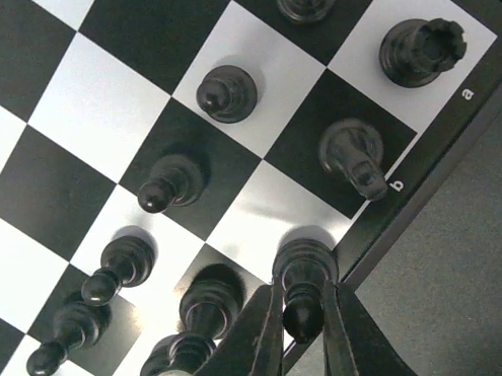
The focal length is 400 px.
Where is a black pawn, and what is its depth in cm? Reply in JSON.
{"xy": [128, 257], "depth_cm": 11.5}
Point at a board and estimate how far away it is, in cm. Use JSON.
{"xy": [103, 19], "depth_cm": 10.9}
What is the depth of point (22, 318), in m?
0.13
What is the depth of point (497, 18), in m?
0.10
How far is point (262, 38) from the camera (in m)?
0.11
